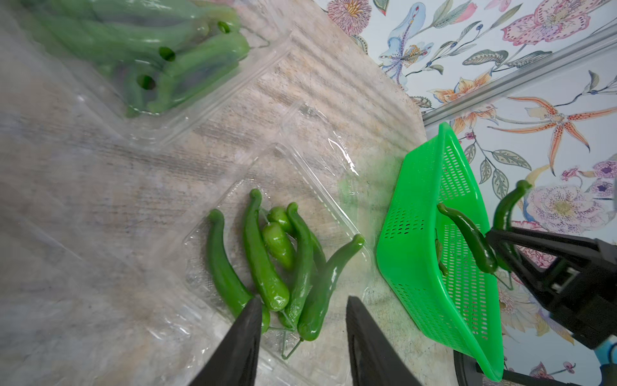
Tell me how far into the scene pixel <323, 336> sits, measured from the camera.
233 millimetres
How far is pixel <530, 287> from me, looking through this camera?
223 millimetres
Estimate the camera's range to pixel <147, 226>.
153 millimetres
